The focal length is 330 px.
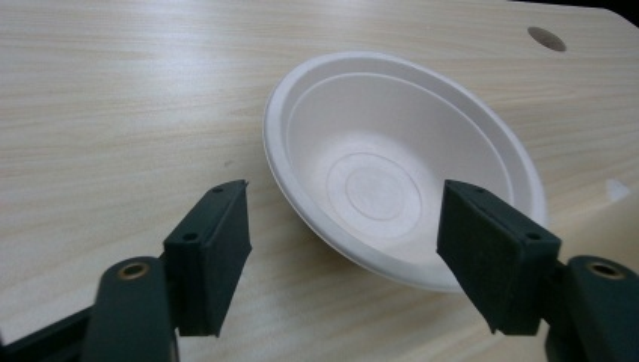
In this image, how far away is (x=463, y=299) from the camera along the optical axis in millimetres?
162

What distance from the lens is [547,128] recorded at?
272 millimetres

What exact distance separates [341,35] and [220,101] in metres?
0.133

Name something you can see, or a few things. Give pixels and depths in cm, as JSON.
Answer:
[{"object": "bowl", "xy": [400, 162], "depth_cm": 20.5}]

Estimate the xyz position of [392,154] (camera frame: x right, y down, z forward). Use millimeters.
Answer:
(46, -17, 207)

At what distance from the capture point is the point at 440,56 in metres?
0.297

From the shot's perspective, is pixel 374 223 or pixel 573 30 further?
pixel 573 30

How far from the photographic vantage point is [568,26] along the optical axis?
0.431 metres

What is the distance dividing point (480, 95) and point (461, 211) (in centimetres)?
22.4

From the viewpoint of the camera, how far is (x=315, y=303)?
0.470ft

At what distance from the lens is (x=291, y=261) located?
0.498 feet

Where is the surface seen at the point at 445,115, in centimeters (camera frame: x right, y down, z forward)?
(7.9, -4.1, 20.5)

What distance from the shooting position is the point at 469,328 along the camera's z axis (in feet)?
0.507

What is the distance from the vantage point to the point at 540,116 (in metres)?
0.280

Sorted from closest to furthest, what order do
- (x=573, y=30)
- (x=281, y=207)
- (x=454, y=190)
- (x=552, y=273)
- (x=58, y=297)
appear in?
1. (x=552, y=273)
2. (x=454, y=190)
3. (x=58, y=297)
4. (x=281, y=207)
5. (x=573, y=30)

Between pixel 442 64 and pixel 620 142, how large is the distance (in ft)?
0.571

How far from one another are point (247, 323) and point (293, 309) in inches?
0.76

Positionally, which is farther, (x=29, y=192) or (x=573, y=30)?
(x=573, y=30)
